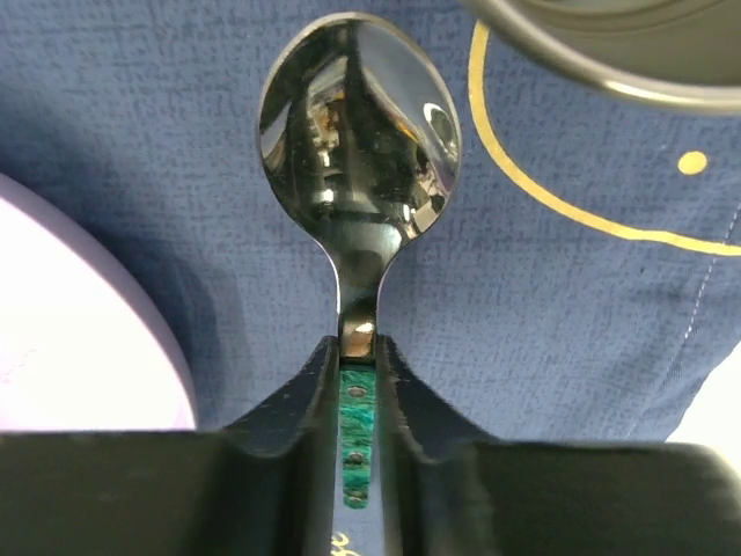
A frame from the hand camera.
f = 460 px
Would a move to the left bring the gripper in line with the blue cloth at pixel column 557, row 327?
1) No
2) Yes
1
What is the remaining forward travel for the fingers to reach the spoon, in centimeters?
1.3 centimeters
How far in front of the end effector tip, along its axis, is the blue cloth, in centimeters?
0.8 centimeters
